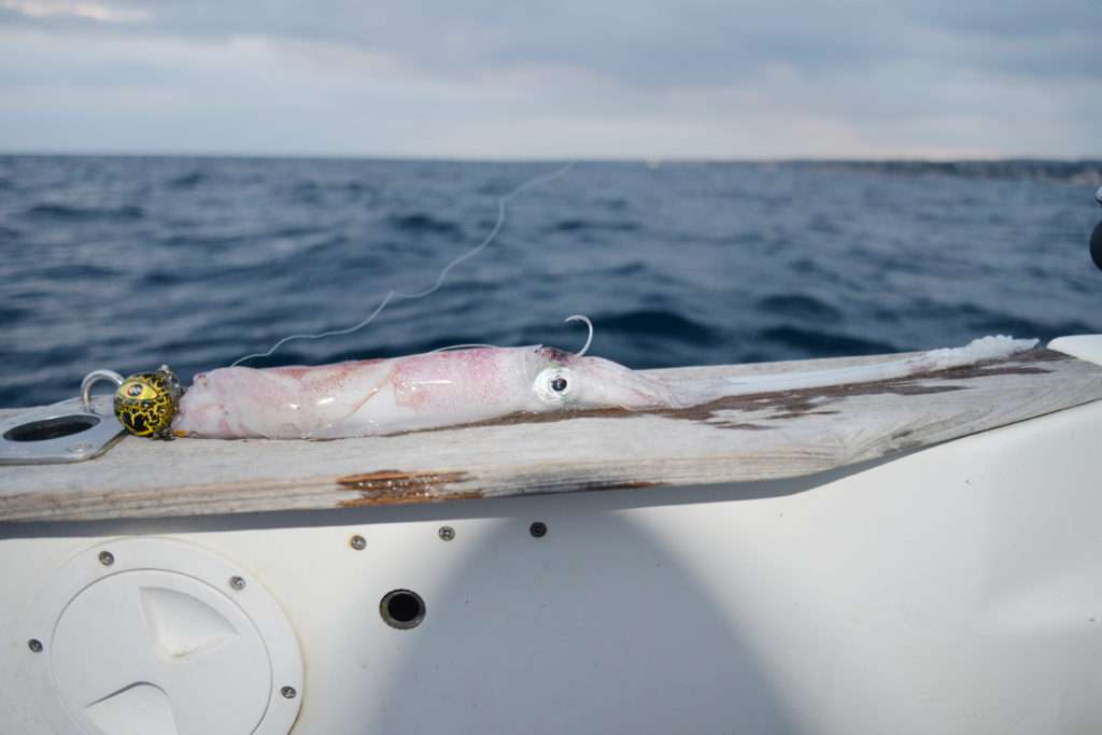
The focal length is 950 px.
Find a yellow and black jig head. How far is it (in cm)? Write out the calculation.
Pixel: (141, 400)
Opposite edges: (82, 382), (177, 410)
Apparent size = sqrt((177 - 82)**2 + (410 - 382)**2) = 99 px
True size ~ 5.9 cm
Distance = focal length * true size / apparent size = 950 * 5.9 / 99 = 56.6 cm
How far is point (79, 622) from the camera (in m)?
0.515
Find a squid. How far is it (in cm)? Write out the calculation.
Pixel: (483, 392)
Opposite edges: (179, 411), (1031, 345)
Apparent size = sqrt((1031 - 179)**2 + (411 - 345)**2) = 855 px
True size ~ 52.8 cm
Distance = focal length * true size / apparent size = 950 * 52.8 / 855 = 58.7 cm
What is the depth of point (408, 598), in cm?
53.1
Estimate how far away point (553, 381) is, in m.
0.590
